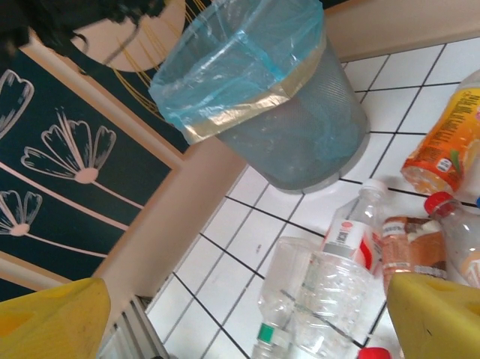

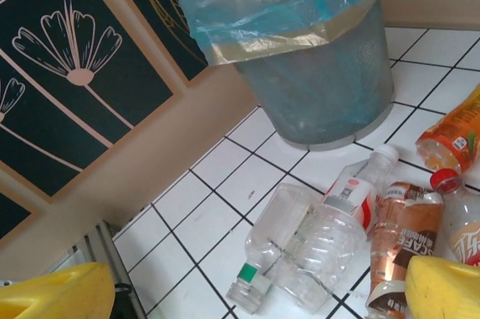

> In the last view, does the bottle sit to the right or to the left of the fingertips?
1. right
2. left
1
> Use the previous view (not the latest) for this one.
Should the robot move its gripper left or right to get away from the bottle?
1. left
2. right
1
